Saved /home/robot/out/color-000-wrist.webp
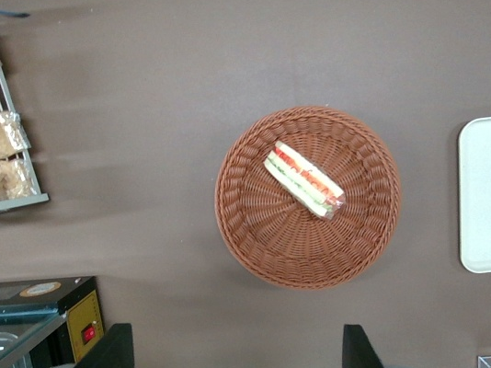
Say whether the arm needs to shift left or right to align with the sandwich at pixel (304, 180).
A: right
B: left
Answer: A: right
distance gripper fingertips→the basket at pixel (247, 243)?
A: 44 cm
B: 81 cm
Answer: A: 44 cm
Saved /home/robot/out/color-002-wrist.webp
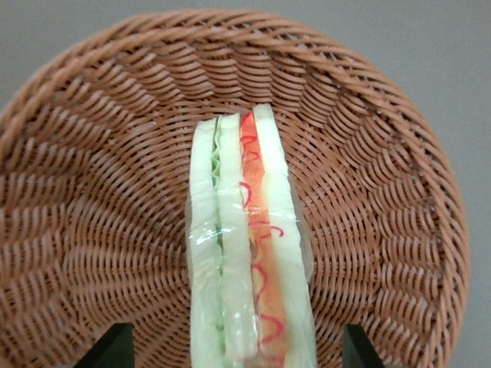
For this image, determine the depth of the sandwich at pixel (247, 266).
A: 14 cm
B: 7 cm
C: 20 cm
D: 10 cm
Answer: A: 14 cm
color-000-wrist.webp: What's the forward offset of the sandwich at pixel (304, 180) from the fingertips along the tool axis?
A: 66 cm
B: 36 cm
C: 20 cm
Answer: B: 36 cm
